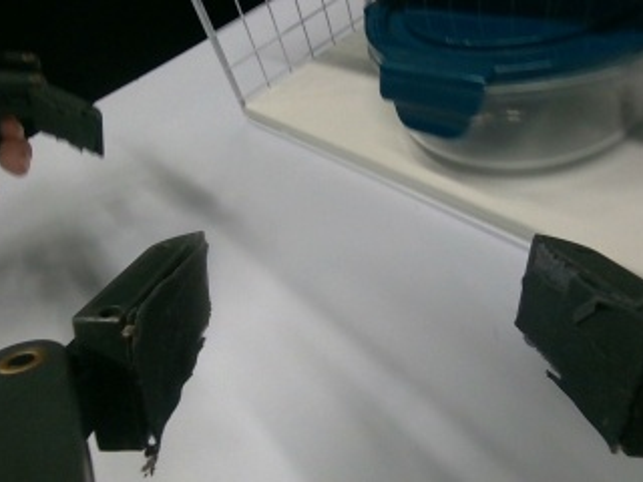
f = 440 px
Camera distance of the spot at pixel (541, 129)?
That's 7.6 inches.
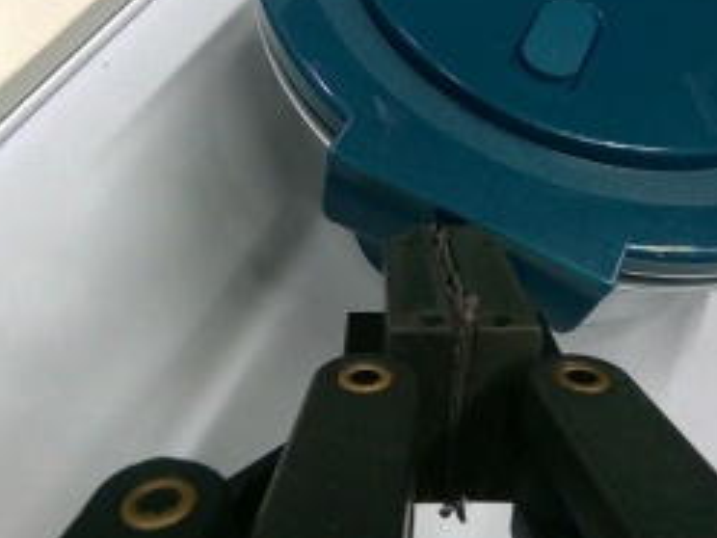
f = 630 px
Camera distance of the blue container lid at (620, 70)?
That's 4.0 inches.
